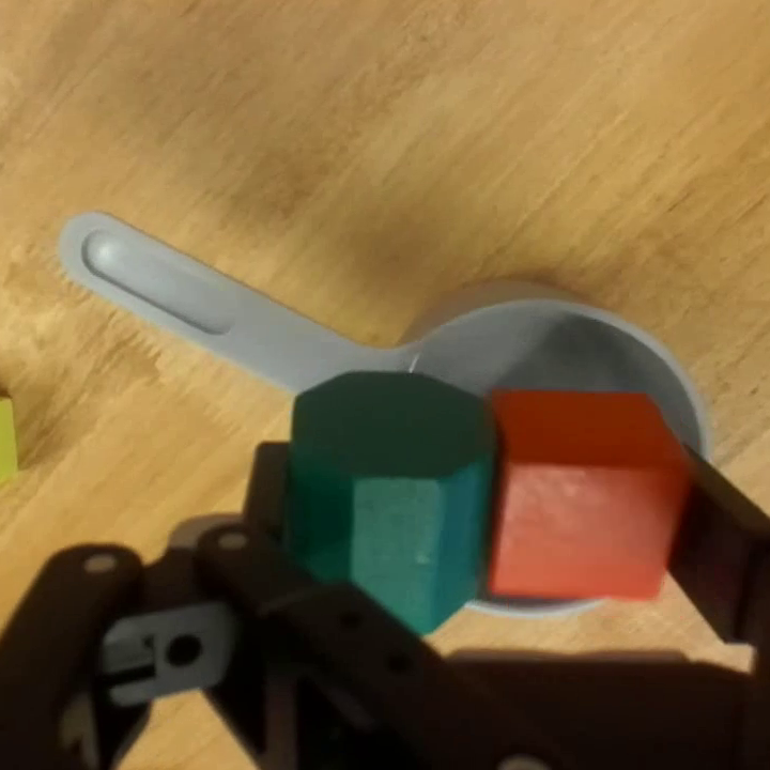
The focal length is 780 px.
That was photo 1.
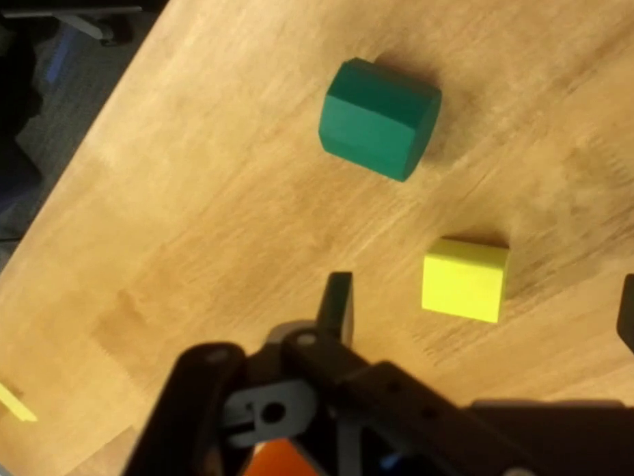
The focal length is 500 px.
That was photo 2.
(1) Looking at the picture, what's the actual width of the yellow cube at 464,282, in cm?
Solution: Roughly 3.5 centimeters.
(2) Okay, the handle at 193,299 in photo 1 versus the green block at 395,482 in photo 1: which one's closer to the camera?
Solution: the green block
